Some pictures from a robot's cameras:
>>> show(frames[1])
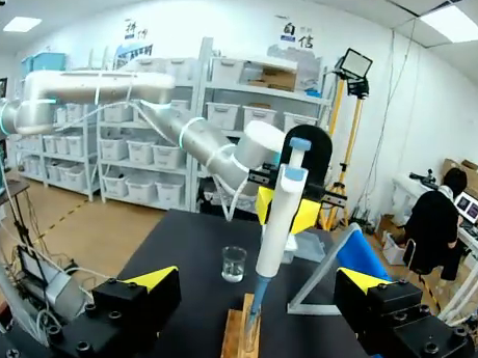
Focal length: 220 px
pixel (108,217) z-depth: 7 ft
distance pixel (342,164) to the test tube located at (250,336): 6 ft
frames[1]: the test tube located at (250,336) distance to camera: 1 ft
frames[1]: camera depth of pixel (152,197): 7 ft
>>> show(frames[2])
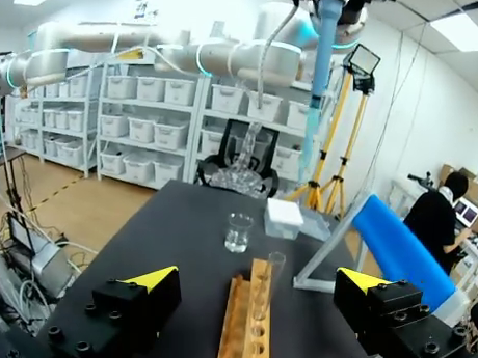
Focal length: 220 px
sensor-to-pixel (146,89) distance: 6 ft
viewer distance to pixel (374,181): 8 ft
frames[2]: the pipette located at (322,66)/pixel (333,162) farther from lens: pixel (333,162)
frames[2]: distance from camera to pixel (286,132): 7 ft
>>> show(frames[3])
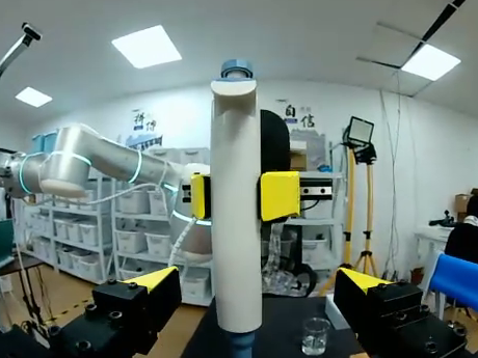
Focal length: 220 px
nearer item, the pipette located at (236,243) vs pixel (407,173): the pipette located at (236,243)
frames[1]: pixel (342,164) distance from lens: 6 ft
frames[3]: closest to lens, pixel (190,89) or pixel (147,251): pixel (147,251)
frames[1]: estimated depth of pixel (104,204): 7 ft
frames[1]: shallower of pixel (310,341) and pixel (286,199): pixel (286,199)
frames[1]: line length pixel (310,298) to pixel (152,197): 7 ft
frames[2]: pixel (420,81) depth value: 6 ft
